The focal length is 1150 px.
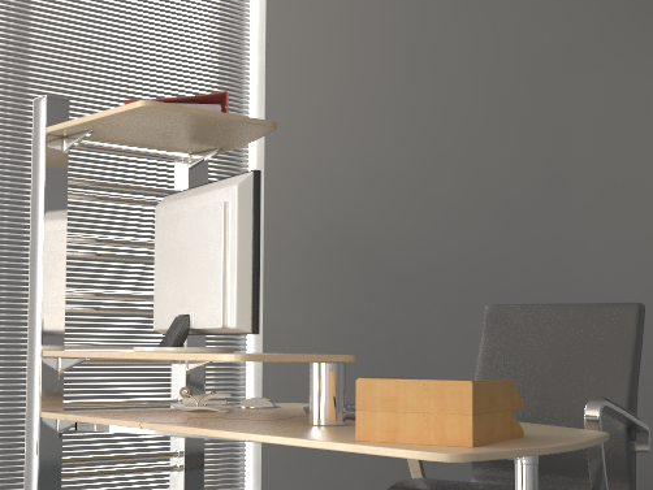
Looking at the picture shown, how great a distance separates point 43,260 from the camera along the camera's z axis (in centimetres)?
297

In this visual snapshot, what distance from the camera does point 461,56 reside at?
5.51 meters

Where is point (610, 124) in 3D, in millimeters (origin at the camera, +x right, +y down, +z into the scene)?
(1507, -643, 6318)

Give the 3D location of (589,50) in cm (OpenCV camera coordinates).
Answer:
(138, -102, 623)

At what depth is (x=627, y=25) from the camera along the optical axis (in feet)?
21.3

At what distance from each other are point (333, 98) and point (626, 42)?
227 cm

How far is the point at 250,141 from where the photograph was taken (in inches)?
122

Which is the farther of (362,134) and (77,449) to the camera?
(362,134)

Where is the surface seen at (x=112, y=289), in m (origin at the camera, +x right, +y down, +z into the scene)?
(-0.79, 0.16, 4.19)

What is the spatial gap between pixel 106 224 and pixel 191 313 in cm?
153

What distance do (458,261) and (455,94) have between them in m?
0.78

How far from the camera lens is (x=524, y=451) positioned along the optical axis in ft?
6.73

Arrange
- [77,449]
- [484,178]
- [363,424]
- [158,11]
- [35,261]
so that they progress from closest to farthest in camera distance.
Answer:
[363,424], [35,261], [77,449], [158,11], [484,178]

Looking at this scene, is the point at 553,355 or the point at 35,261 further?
the point at 553,355

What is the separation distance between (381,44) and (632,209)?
202cm

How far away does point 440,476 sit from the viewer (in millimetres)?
5236

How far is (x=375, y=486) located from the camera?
195 inches

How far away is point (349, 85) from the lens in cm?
500

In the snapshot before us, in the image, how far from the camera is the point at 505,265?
564cm

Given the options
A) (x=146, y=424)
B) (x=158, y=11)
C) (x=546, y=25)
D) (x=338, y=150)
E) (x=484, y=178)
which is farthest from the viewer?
(x=546, y=25)

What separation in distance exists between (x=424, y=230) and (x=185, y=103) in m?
2.47

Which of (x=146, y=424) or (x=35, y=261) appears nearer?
(x=146, y=424)

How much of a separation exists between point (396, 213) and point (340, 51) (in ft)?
2.47
